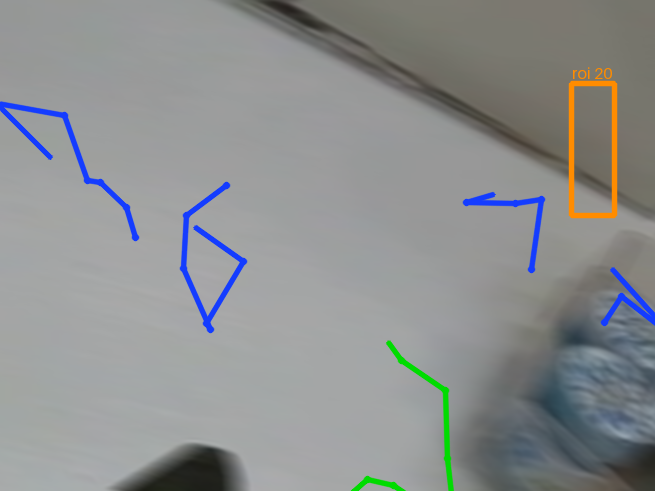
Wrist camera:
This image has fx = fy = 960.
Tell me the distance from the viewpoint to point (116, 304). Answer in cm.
Maybe 43.6 centimetres.
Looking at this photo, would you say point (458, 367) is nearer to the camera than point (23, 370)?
no
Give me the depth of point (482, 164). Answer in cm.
I'd say 70.7 centimetres.
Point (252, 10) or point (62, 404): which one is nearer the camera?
Should be point (62, 404).
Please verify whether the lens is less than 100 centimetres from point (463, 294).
yes
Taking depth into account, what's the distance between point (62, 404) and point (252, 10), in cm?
Looks like 34.5 centimetres.
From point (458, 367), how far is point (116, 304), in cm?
Straight line: 20.7 centimetres.
